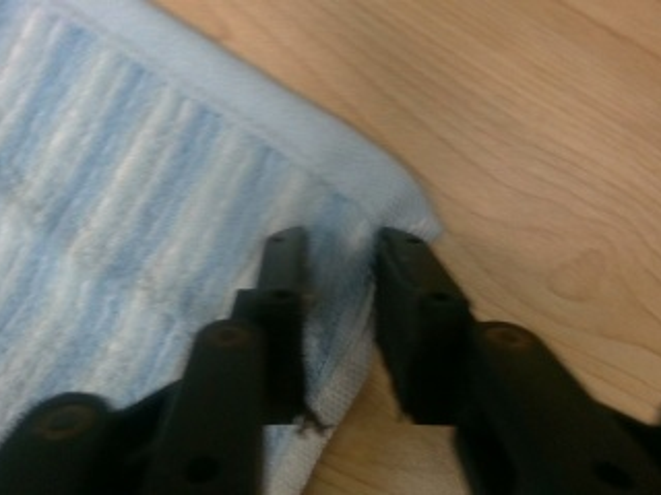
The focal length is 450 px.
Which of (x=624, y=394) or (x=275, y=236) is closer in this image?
(x=275, y=236)

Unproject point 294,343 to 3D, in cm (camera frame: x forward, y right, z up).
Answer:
(7.4, -0.6, -1.6)

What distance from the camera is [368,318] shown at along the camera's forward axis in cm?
9.5

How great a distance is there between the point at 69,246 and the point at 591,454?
0.315 feet

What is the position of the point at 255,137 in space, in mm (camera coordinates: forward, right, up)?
(93, -16, 23)

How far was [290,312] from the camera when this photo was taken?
0.072 metres

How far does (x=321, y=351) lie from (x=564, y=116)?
84 mm

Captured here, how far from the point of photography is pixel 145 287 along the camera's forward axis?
9.3 centimetres

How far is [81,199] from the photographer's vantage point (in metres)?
0.091

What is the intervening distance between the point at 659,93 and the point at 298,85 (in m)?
0.090

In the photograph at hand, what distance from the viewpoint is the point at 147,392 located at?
9.3 centimetres

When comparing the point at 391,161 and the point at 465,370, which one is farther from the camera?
the point at 391,161

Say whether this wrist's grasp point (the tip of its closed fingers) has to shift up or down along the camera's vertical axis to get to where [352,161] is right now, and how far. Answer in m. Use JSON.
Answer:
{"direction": "up", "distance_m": 0.024}

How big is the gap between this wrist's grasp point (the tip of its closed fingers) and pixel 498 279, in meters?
0.042

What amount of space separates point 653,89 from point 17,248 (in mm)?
154

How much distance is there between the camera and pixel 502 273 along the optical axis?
0.117 meters

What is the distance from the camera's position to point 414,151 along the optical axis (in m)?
0.113

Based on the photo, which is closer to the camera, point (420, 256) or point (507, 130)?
point (420, 256)

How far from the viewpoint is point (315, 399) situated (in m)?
0.096

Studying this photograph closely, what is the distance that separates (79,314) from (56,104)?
53 millimetres

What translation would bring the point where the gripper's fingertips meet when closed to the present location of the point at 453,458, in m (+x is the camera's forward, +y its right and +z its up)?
(0.006, 0.031, -0.048)

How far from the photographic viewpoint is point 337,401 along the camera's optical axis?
0.096m

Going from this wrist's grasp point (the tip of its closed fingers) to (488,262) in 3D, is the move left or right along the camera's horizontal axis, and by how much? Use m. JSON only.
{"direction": "right", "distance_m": 0.039}

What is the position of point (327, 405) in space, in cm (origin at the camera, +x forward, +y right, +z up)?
(9.6, -0.1, -3.4)

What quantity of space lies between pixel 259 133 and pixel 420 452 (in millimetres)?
89
